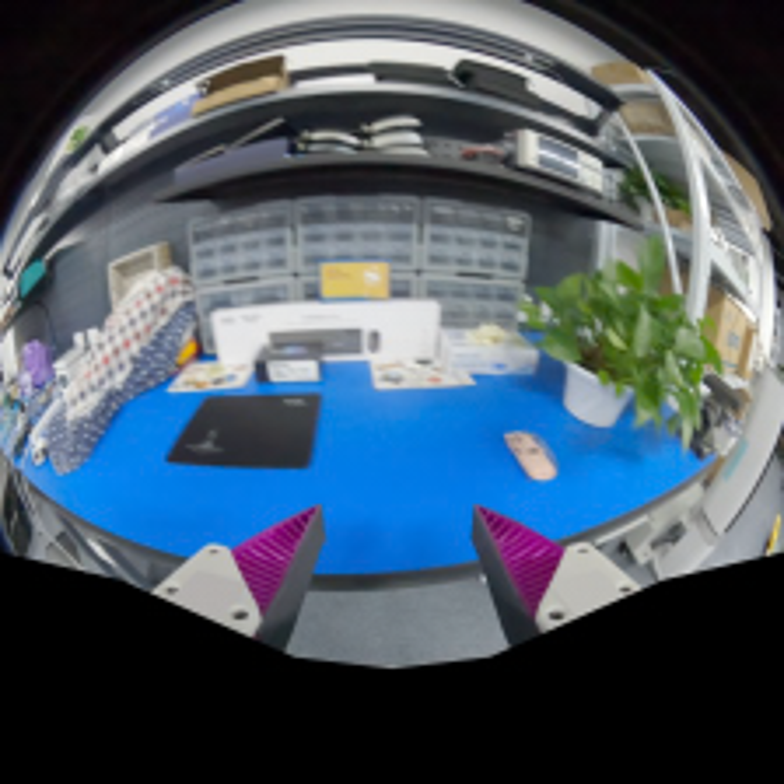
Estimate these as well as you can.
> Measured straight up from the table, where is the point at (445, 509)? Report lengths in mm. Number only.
0
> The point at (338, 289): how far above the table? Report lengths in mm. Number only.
175
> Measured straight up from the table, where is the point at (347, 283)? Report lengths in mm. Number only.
188
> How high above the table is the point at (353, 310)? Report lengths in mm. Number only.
126
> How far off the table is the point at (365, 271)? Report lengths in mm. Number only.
214
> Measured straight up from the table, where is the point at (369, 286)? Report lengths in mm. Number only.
180
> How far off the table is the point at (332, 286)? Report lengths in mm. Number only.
183
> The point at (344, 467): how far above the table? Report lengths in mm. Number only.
0
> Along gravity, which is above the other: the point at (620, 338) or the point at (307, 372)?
point at (620, 338)
